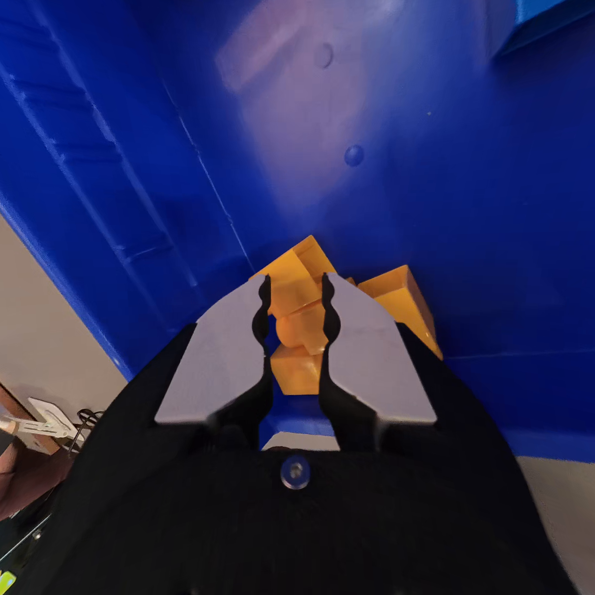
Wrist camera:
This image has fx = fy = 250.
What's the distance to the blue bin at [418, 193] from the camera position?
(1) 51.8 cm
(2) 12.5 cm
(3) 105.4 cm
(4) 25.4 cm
(2) 12.5 cm
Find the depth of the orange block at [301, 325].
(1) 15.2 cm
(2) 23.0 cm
(1) 15.2 cm
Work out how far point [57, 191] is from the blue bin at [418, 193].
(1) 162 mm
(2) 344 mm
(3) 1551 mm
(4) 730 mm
(1) 162 mm
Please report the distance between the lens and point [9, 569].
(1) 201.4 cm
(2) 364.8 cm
(1) 201.4 cm
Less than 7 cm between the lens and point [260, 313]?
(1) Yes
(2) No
(2) No
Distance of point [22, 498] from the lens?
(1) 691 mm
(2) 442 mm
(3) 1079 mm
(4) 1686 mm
(3) 1079 mm
